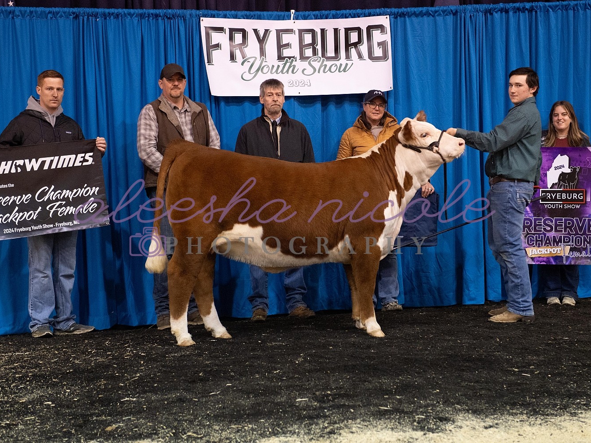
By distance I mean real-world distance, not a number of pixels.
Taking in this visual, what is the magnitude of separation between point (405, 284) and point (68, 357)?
336cm

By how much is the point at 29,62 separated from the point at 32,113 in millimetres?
833

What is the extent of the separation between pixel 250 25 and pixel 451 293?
338cm

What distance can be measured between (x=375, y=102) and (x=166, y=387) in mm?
3251

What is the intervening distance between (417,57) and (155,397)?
4324 millimetres

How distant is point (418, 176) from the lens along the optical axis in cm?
418

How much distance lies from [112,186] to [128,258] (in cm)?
71

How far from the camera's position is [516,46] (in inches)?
225

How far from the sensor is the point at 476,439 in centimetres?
219

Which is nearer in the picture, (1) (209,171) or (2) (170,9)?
(1) (209,171)

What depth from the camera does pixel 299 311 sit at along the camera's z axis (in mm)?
5130

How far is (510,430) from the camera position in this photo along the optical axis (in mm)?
2271

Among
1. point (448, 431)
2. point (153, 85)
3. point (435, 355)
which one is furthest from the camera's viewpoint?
point (153, 85)

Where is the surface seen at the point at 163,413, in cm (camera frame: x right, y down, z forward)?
(-61, 88, 250)

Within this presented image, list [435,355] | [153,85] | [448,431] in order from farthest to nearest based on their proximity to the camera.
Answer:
[153,85], [435,355], [448,431]

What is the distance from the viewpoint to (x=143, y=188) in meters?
5.27

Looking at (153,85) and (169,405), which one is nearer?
(169,405)

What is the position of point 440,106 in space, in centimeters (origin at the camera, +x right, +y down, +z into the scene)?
(149, -118, 564)

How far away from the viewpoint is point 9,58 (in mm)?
5015

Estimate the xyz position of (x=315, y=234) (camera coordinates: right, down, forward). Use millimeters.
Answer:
(145, 93, 3909)

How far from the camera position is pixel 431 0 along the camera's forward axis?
5912mm

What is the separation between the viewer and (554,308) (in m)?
5.17
